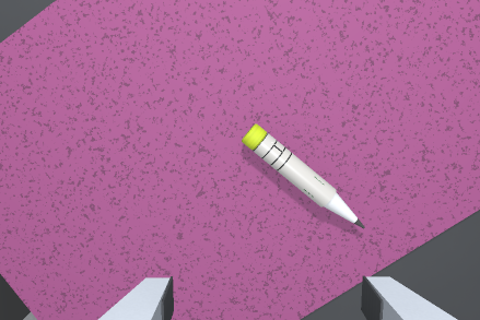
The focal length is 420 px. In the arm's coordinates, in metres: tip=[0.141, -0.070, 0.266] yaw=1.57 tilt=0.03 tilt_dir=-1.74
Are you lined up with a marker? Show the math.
Marker: pixel (297, 173)
Where the gripper would land: (256, 188)
Error right in the picture ≈ 0.028 m
Error up in the picture ≈ 0.015 m
Picture right, in the arm's axes = (cos(yaw), sin(yaw)) = (cos(1.57), sin(1.57)) = (0.001, 1.000)
Picture up, in the arm's axes = (-sin(yaw), cos(yaw)) = (-1.000, 0.001)
Move = error right × picture right + error up × picture up = 0.028 × (0.001, 1.000) + 0.015 × (-1.000, 0.001) = (-0.015, 0.028) m
New position = tip + move = (0.141, -0.070) + (-0.015, 0.028) = (0.126, -0.042) m
Length of the move = √((-0.015)² + 0.028²) = 0.032 m
Lined up (within 0.02 m)? 0.032 ≥ 0.02, so no
